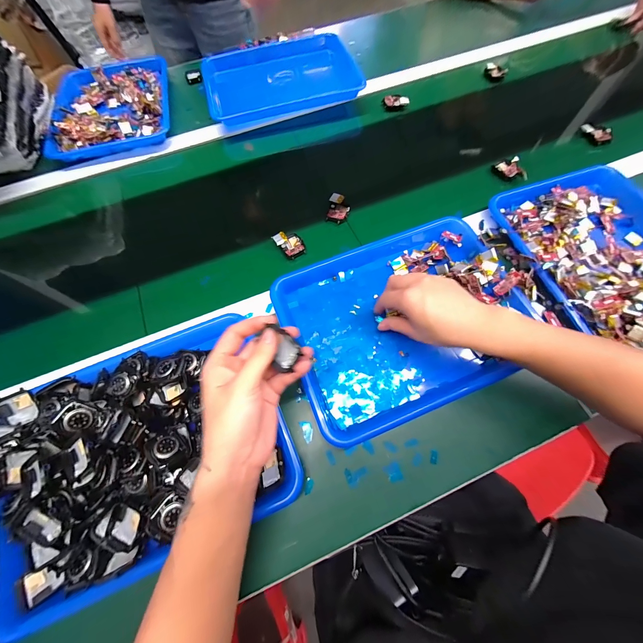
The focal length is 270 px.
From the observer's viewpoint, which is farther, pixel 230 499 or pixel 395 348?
pixel 395 348

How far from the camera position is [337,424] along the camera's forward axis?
34.3cm

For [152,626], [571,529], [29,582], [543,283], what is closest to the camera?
[152,626]

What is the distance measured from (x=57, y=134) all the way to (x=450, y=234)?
0.778 metres

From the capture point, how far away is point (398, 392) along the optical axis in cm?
36.0

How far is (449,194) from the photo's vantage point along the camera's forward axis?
810 mm

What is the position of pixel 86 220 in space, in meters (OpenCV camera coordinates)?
(-0.548, -0.235, 0.637)

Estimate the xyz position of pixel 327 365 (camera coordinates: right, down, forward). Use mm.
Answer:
(9, 61, 375)

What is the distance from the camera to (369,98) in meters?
0.645

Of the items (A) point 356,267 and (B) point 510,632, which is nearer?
(B) point 510,632

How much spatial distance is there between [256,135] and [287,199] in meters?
0.389

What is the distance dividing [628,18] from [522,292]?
0.874 metres

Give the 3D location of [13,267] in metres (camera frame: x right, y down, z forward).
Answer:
(-0.720, -0.125, 0.637)

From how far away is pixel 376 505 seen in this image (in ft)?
1.043

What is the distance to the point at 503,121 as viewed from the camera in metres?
1.067

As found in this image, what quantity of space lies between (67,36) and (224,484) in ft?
5.124

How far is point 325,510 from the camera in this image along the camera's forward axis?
317mm

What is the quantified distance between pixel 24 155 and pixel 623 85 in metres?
1.588

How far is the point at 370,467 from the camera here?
1.097 feet

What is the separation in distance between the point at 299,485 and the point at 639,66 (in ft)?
4.586

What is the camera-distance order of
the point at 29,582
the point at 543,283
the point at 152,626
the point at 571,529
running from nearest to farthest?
the point at 152,626, the point at 571,529, the point at 29,582, the point at 543,283

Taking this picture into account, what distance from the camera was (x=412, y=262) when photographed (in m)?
0.425

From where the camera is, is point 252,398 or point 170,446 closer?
point 252,398
